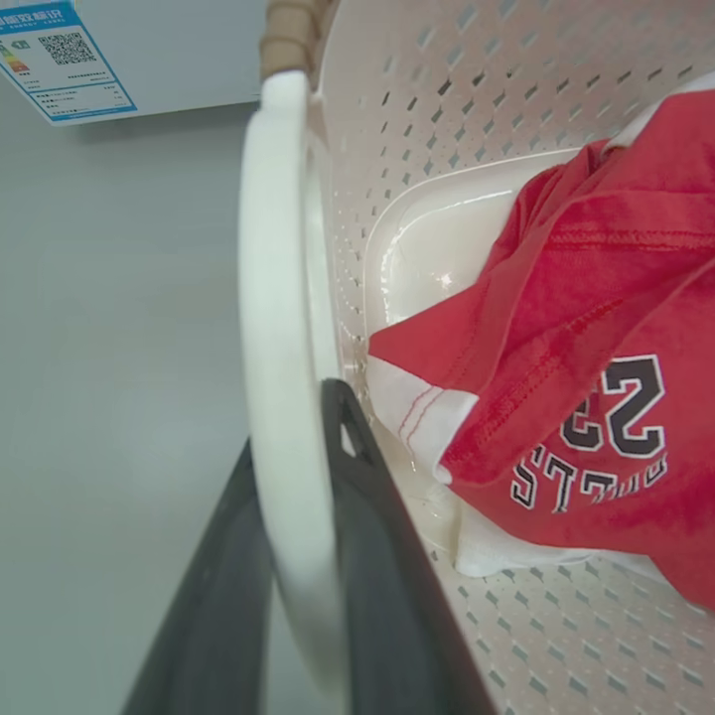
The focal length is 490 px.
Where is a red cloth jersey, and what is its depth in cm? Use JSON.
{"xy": [664, 395], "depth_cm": 14.4}
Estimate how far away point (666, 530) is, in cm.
16.0
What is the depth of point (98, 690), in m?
0.263
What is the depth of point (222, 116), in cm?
30.9
